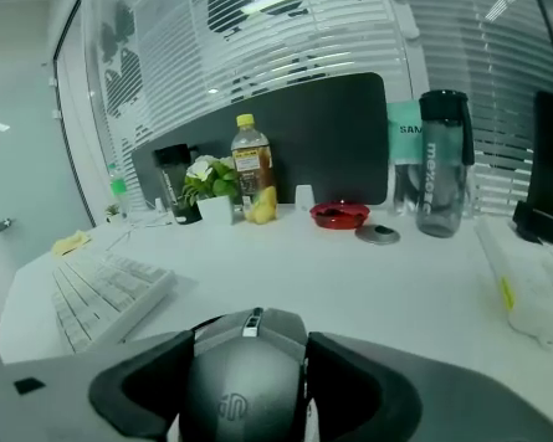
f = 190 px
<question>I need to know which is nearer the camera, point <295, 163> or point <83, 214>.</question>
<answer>point <295, 163></answer>
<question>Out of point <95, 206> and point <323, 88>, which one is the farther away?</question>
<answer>point <95, 206></answer>
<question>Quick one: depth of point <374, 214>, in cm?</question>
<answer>32.5</answer>
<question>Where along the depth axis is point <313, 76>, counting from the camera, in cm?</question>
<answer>33.8</answer>
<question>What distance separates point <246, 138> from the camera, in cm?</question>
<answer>30.9</answer>
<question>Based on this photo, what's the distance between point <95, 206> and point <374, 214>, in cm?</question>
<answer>190.0</answer>
